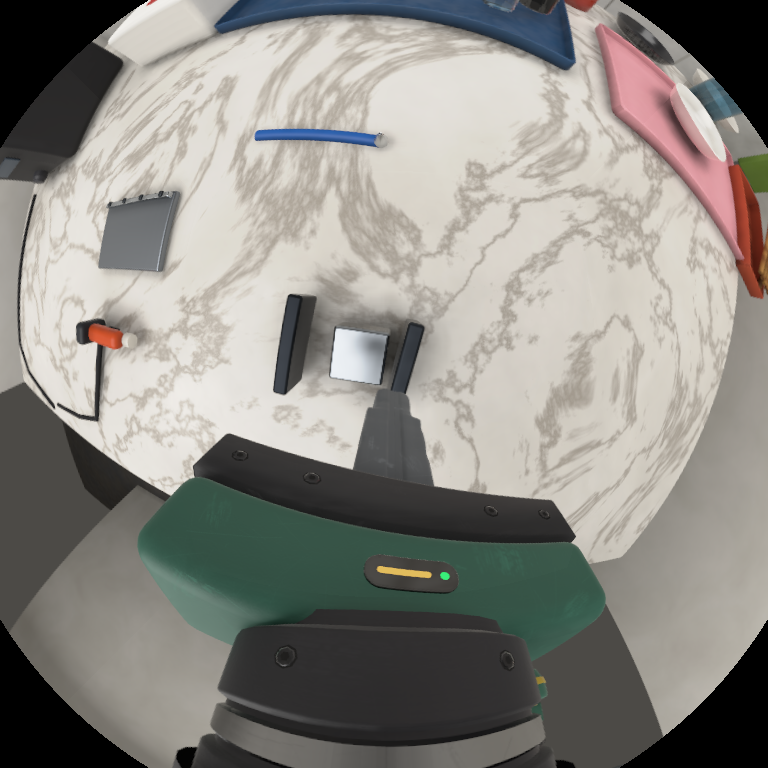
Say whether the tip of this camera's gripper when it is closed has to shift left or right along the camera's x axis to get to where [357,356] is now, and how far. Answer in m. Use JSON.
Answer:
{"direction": "left", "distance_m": 0.027}

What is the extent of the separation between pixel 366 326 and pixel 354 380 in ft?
0.175

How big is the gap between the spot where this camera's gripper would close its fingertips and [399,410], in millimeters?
34

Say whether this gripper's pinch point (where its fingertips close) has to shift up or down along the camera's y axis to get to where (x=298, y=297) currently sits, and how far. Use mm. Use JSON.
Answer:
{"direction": "up", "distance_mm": 86}

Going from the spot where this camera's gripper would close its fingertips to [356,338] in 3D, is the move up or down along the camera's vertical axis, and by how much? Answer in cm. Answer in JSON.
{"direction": "up", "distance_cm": 5.5}

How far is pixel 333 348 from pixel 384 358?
0.047 meters

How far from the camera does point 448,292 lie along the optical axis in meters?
0.258

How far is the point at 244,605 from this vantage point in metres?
0.030

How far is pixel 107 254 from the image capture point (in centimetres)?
22.4

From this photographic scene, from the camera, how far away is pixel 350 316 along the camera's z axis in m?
0.268

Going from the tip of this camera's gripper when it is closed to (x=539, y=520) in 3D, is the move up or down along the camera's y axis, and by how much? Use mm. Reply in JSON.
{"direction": "down", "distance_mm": 26}

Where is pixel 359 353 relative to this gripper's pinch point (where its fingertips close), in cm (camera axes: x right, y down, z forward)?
(-2.5, -4.3, 5.4)

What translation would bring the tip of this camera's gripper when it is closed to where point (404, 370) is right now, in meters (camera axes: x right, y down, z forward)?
(0.013, -0.026, 0.034)

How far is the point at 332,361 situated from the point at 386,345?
51mm

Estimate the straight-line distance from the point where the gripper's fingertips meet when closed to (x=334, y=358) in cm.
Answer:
8.3

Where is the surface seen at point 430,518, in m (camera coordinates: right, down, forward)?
(0.012, 0.033, 0.061)

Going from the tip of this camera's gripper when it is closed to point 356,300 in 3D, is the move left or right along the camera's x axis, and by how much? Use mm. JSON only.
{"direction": "left", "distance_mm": 31}

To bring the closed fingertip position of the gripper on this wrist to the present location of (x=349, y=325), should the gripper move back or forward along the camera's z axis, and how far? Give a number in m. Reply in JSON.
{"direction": "forward", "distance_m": 0.058}

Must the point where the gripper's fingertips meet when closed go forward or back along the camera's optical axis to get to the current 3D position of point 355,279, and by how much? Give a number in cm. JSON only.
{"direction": "forward", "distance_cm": 7.1}

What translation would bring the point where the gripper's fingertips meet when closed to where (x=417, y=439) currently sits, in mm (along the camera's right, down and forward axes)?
(12, 10, -63)
